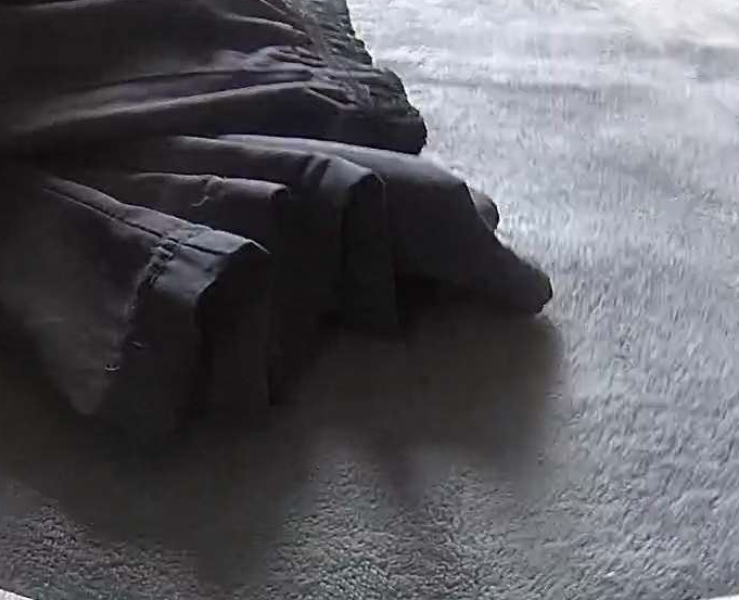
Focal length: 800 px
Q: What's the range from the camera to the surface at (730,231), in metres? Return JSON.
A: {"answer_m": 0.297}
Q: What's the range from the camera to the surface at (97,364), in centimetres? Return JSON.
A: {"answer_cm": 19.7}
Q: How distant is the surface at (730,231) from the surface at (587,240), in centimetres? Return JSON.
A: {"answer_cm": 6.7}
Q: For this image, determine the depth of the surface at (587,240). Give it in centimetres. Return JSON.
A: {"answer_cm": 28.2}
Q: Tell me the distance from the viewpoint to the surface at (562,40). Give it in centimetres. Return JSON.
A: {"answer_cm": 42.6}
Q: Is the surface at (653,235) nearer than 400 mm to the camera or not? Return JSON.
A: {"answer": true}
